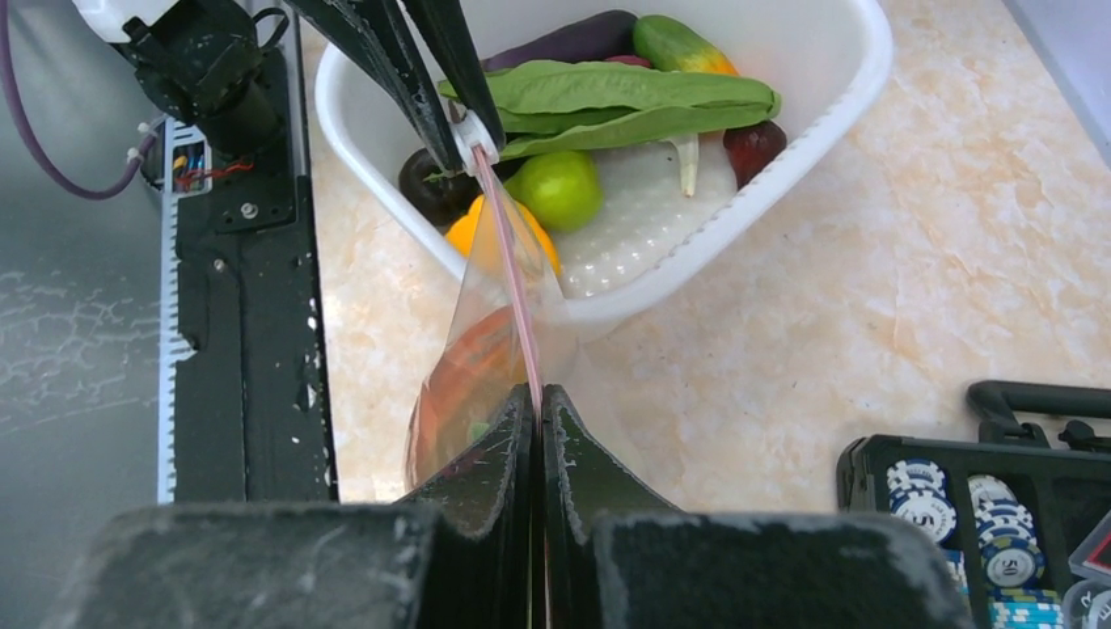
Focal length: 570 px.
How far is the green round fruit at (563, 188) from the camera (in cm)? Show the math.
True size ≈ 6.5 cm
Endpoints: (533, 158), (592, 217)
Size in pixels = √((592 − 533)² + (217 − 158)²) = 83 px
Depth = focal length × true size / size in pixels = 570 × 6.5 / 83 = 44.6 cm
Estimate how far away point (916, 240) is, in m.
0.482
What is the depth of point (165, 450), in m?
0.432
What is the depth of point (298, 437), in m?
0.437
